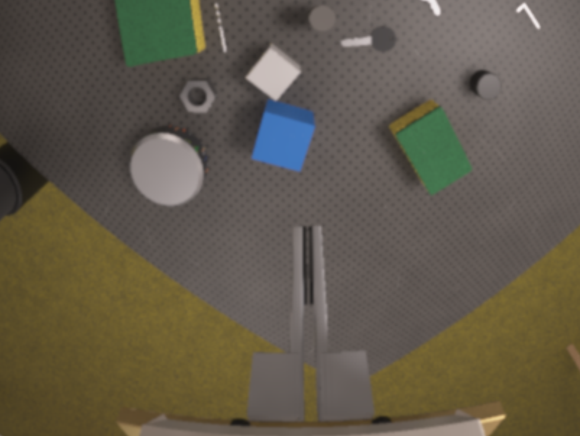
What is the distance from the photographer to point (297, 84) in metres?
0.37

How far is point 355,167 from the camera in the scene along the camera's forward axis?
42.2cm

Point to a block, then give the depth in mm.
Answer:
[274, 73], 333 mm

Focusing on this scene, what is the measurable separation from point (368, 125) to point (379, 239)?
0.497 feet

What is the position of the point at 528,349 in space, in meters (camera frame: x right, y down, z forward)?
(1.262, 0.743, 1.714)

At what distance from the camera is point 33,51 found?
34.7cm

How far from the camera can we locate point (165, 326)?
156.5 centimetres

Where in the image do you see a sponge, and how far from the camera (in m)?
(431,147), 0.373 m

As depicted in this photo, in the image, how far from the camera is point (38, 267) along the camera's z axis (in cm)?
142.3

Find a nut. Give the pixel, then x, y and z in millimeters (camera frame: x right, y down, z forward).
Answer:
(190, 97), at (-104, -121, 373)

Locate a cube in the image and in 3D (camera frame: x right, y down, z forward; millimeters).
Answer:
(284, 135), at (-6, -77, 352)

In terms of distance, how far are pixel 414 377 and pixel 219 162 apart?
5.742 ft

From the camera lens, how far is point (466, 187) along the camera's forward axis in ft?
1.42

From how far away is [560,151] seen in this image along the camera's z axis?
0.40 meters

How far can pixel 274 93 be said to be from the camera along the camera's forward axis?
34.3 centimetres

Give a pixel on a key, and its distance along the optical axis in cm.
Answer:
[375, 39], 34.4 cm

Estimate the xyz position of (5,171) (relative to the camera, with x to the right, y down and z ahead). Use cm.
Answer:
(-37.5, -5.0, 40.7)

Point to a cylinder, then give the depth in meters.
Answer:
(321, 18), 0.294 meters
